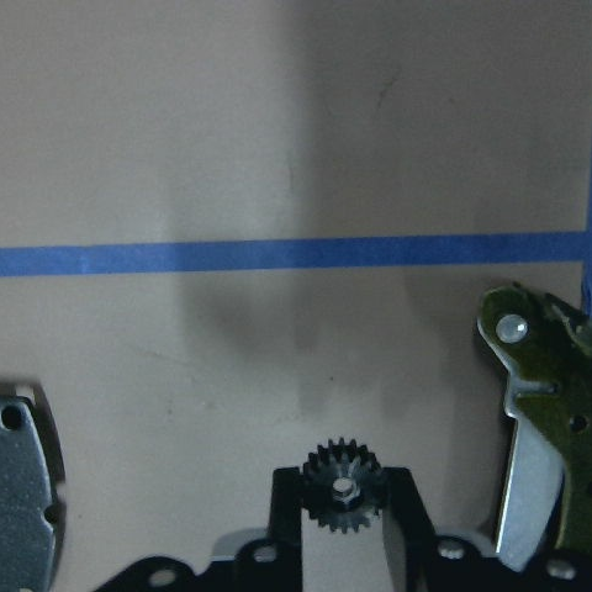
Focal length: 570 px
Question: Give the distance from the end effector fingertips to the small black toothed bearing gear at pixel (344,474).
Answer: I'd put it at 10 mm.

